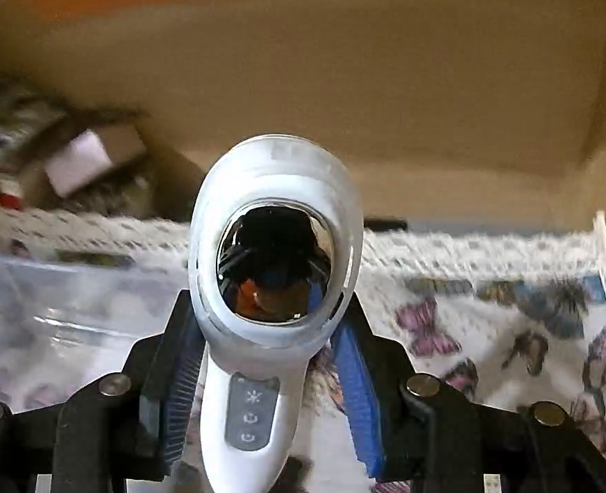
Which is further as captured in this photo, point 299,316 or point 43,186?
point 43,186

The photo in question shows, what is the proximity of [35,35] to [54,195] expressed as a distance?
164 millimetres

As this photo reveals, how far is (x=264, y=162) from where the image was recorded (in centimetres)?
10.0

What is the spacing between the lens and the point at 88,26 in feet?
1.037

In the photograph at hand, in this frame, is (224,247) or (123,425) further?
(224,247)

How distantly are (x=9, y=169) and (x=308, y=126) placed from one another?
26.9 cm

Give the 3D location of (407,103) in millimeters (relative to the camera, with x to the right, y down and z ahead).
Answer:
(89, -118, 339)

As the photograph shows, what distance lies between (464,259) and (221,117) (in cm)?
24.4

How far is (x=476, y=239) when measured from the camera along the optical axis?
331 mm

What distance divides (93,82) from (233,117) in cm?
14.6

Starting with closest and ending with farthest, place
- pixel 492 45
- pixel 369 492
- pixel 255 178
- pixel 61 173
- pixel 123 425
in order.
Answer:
pixel 123 425, pixel 255 178, pixel 369 492, pixel 492 45, pixel 61 173

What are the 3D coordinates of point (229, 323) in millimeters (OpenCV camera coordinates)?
(-18, 19, 103)

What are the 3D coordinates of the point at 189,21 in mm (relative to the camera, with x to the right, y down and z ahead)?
(-92, -185, 310)

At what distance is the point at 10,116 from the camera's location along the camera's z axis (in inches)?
12.80

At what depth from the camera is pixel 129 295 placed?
32.0cm

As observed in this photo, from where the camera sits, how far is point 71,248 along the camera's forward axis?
34.1 cm

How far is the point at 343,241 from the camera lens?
0.103 meters

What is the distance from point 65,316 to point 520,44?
0.425m

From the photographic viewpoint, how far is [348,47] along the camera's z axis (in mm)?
313

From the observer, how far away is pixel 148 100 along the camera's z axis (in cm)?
36.4

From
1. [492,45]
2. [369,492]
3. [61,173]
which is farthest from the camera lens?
[61,173]

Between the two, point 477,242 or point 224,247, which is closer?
point 224,247

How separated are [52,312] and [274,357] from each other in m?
0.266
